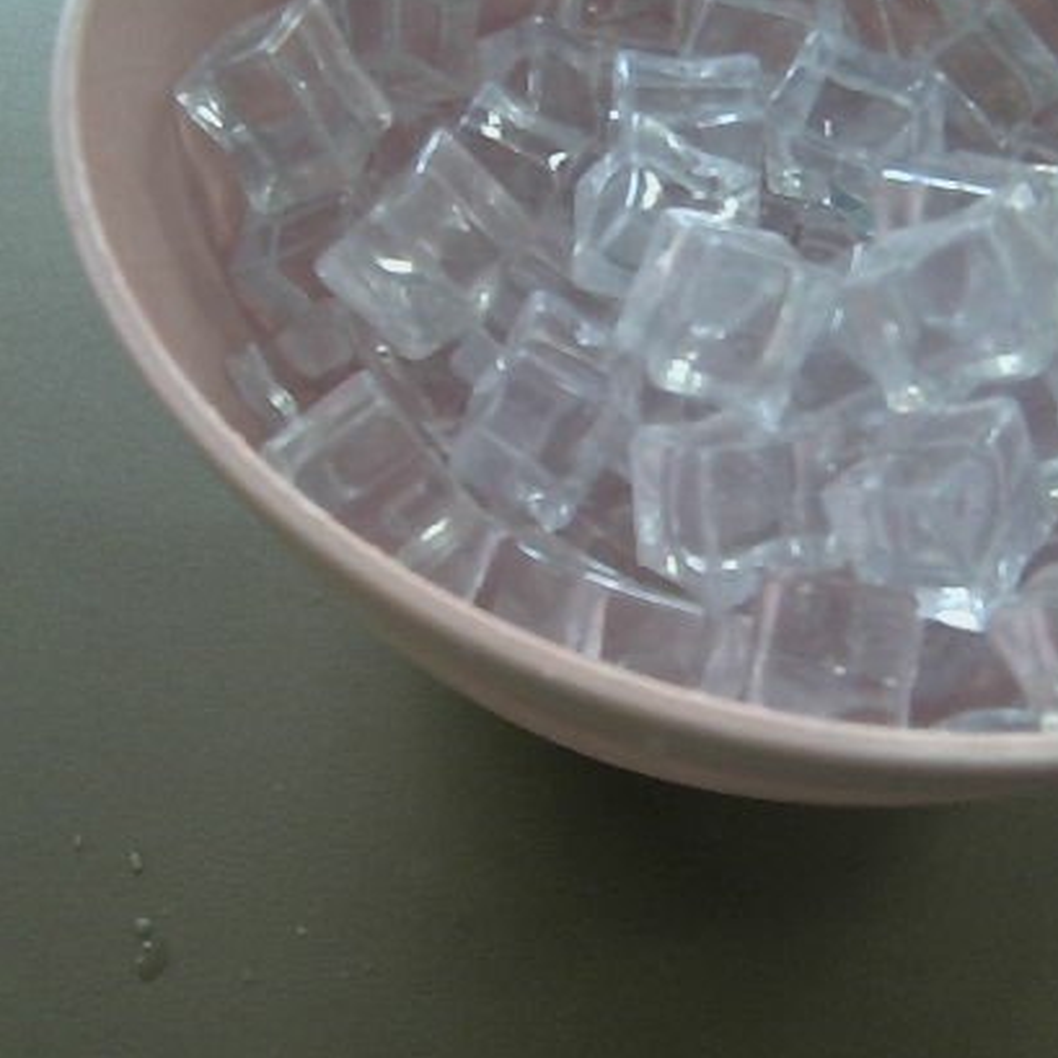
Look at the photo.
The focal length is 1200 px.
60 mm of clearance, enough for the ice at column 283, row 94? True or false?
true
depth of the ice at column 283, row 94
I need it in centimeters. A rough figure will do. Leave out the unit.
19
